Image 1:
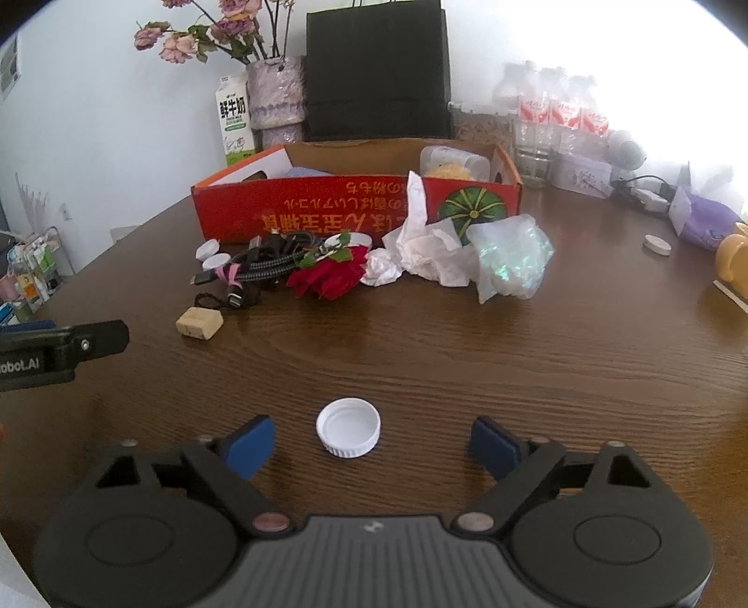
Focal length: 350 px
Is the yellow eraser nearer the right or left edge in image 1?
Left
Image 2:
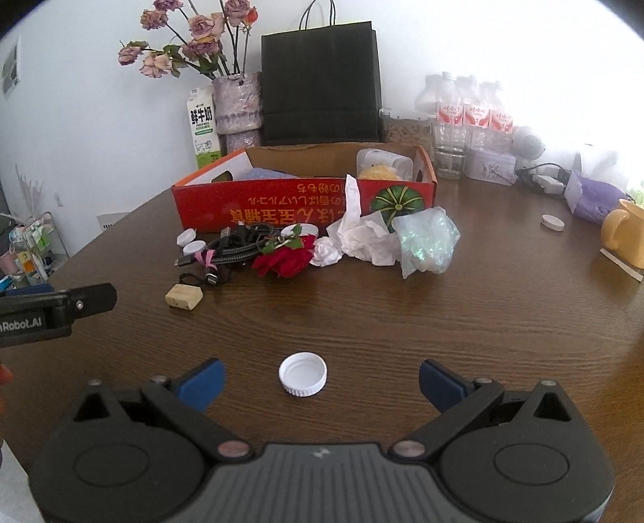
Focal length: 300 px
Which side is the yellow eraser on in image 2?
Left
